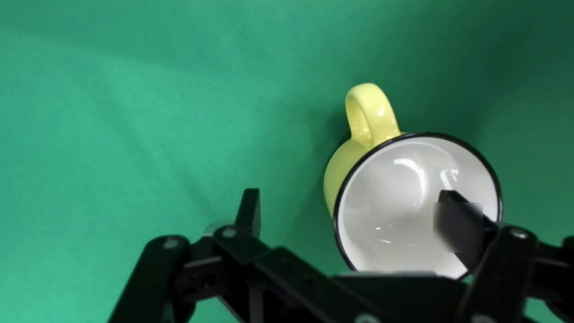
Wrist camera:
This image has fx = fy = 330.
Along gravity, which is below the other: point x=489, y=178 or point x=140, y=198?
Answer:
Point x=140, y=198.
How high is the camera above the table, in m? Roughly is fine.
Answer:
0.26 meters.
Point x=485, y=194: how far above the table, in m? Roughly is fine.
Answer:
0.08 meters.
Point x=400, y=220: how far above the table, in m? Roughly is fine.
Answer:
0.02 meters.
